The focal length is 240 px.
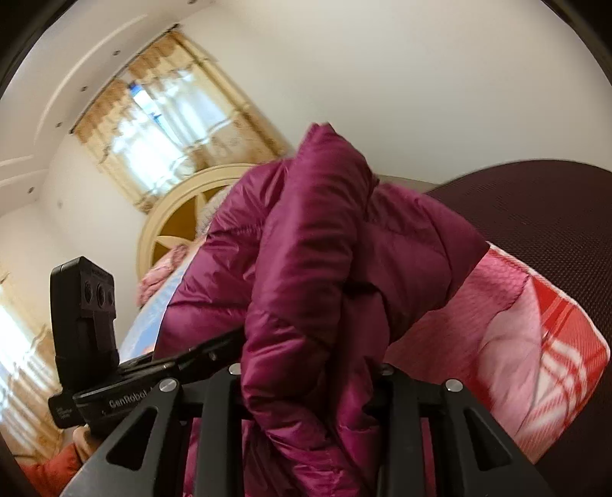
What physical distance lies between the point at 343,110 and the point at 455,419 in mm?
1813

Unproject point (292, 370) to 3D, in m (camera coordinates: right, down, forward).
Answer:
(-0.005, 0.032, 0.065)

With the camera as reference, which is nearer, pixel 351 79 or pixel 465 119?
pixel 465 119

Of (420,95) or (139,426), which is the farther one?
(420,95)

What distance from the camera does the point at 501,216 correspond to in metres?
0.189

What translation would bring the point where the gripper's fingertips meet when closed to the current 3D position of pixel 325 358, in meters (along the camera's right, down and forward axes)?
(0.004, -0.006, -0.058)

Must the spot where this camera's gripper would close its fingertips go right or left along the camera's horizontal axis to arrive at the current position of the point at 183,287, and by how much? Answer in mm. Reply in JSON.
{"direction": "left", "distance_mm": 92}

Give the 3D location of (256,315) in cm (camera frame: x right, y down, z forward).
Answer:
(-1.6, 1.6, 6.9)

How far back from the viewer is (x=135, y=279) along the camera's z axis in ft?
6.554

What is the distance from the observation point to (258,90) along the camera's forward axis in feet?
5.335

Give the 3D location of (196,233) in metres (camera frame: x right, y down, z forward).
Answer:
(-1.032, -0.273, 1.964)

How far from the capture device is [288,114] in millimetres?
1776

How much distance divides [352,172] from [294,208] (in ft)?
0.086

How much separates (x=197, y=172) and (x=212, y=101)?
0.659 m

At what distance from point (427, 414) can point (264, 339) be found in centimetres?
6.3

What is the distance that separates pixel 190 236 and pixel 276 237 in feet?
7.172

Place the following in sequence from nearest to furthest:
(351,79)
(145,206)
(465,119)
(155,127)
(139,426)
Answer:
(139,426) → (465,119) → (351,79) → (155,127) → (145,206)

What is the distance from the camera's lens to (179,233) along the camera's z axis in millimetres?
1925

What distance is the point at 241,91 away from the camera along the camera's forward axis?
1.598 m

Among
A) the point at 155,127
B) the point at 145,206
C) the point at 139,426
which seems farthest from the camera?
the point at 145,206

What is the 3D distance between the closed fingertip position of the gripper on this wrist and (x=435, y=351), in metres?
0.099

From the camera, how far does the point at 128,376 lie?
0.091 metres

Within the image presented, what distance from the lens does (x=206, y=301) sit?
14.4 centimetres

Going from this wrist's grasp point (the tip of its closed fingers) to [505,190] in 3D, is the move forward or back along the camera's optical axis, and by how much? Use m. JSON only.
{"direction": "forward", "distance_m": 0.078}

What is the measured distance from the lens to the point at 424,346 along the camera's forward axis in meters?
0.157

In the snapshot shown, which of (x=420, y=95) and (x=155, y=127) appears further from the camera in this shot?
(x=155, y=127)

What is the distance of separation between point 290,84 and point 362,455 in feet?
7.492
